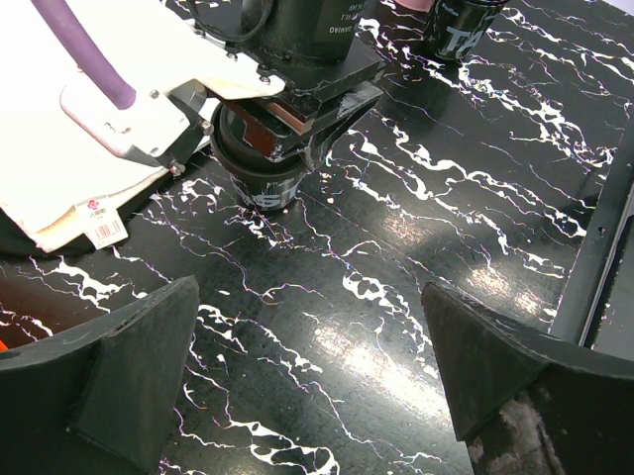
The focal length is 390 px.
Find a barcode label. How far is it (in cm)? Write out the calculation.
Position in the image: (104, 227)
Edge pixels: (91, 200), (111, 244)
Apparent size = √((111 - 91)² + (244 - 200)²) = 48 px
Actual size ≈ 4.5 cm
Depth = focal length × actual size / apparent size = 390 × 4.5 / 48 = 36.6 cm
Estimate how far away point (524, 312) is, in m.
0.387
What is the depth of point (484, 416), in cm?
9.8
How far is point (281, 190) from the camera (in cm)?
33.5
